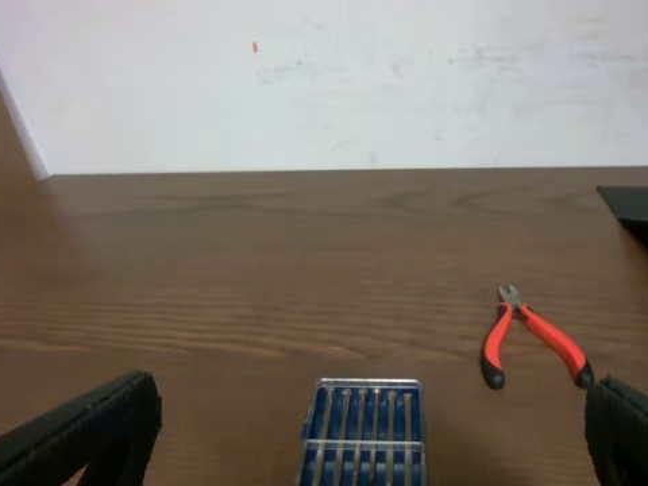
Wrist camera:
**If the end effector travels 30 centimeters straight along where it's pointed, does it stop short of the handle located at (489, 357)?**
No.

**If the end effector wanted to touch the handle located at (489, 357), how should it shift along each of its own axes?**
Right: 8.0 centimeters / down: 13.2 centimeters / forward: 16.8 centimeters.

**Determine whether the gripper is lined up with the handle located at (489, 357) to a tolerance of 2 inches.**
No.

